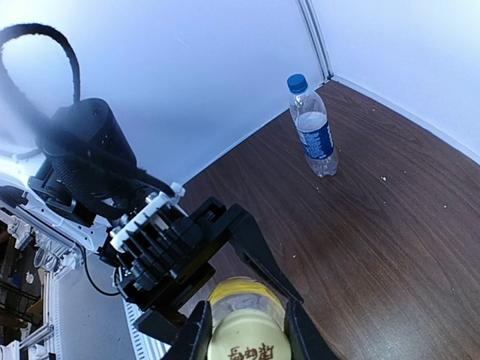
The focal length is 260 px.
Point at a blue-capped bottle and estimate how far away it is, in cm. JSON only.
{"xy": [307, 106], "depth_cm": 38.9}
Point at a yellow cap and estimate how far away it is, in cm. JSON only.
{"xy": [247, 335], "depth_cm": 7.8}
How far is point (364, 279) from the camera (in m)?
0.369
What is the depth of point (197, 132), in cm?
69.5
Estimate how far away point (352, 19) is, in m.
0.496
